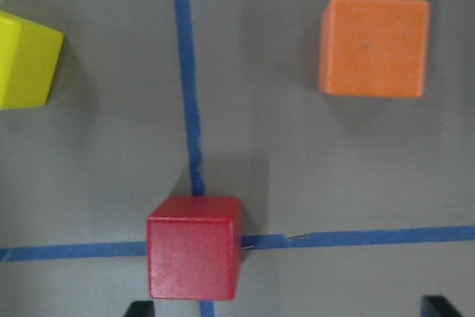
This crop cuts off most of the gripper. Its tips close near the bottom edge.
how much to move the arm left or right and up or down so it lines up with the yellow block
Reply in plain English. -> The sideways and vertical offset from the gripper's axis to the yellow block is 0.146 meters to the left and 0.101 meters up.
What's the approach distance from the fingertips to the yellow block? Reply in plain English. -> The forward offset of the yellow block from the gripper's fingertips along the gripper's pointing direction is 0.084 meters.
